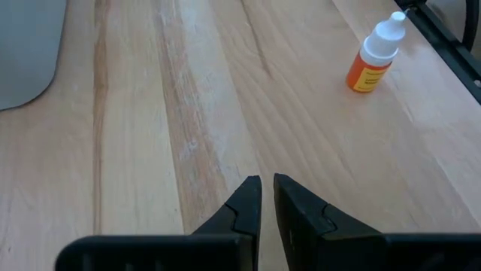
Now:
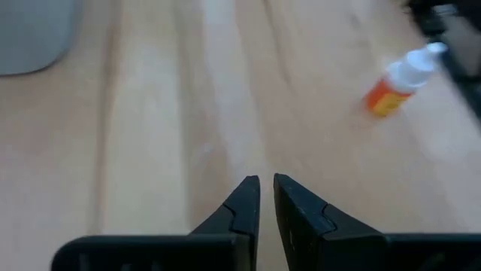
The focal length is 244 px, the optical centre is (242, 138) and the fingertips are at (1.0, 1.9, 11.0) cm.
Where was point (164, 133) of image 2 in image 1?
[153, 137]
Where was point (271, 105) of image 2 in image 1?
[254, 97]
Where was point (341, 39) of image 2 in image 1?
[318, 23]
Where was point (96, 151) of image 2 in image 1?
[92, 161]
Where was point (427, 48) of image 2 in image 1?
[392, 17]
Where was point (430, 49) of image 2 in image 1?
[394, 18]
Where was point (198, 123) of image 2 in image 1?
[184, 123]
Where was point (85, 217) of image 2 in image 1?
[86, 222]
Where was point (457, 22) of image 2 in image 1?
out of view
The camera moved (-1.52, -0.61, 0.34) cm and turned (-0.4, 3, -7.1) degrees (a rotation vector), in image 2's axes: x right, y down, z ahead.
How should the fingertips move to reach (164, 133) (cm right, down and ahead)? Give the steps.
Same point in image 1: (153, 137)
Lens distortion: small
With the camera's turn undone = (153, 137) rotated by (0.4, -3, 7.1) degrees = (139, 123)
Disparity in x = 139 - 164 = -25 px
Pixels from centre = 139 - 242 = -103 px
Depth = (focal length * move right - pixels from centre * move ahead) / disparity = (244 * (-1.52) - (-103) * 0.34) / (-25) = (-370.88 - (-35.02)) / (-25) = -335.86 / (-25) = 13.4 cm
Right of the camera = (x - centre x) * depth / focal length = (164 - 242) * 13.4 / 244 = -4.3 cm
Down from the camera = (y - centre y) * depth / focal length = (133 - 138) * 13.4 / 244 = -0.3 cm
From the fingertips = (right, down, depth) - fingertips = (-4.3, -0.3, 13.4) - (1.0, 1.9, 11.0) = (-5.3, -2.2, 2.4) cm
Between the fingers? no
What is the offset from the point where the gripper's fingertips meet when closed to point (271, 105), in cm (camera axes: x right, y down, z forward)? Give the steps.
Same point in image 1: (254, 97)
Lens distortion: small
With the camera's turn undone = (254, 97) rotated by (0.4, -3, 7.1) degrees = (246, 96)
Disparity in x = 246 - 271 = -25 px
Pixels from centre = 246 - 242 = 4 px
Depth = (focal length * move right - pixels from centre * move ahead) / disparity = (244 * (-1.52) - 4 * 0.34) / (-25) = (-370.88 - 1.36) / (-25) = -372.24 / (-25) = 14.9 cm
Right of the camera = (x - centre x) * depth / focal length = (271 - 242) * 14.9 / 244 = 1.8 cm
Down from the camera = (y - centre y) * depth / focal length = (105 - 138) * 14.9 / 244 = -2.0 cm
From the fingertips = (right, down, depth) - fingertips = (1.8, -2.0, 14.9) - (1.0, 1.9, 11.0) = (0.8, -3.9, 3.9) cm
Between the fingers? no
